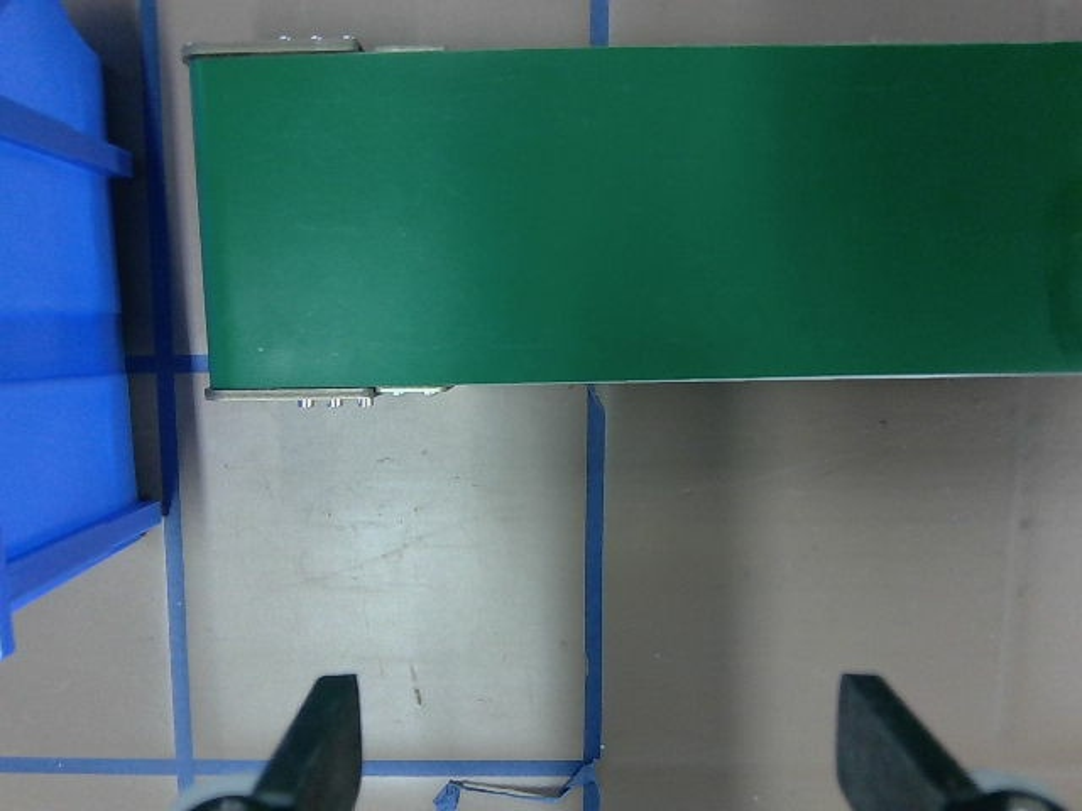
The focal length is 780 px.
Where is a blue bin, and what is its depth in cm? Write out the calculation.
Position in the image: (73, 511)
Endpoints: (80, 38), (80, 571)
Size in pixels = 571 - 38 = 533 px
Actual size: about 26.4 cm
Depth = focal length * actual size / size in pixels = 780 * 26.4 / 533 = 38.6 cm
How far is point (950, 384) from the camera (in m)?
0.439
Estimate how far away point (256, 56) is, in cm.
35.1
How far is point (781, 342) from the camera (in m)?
0.366
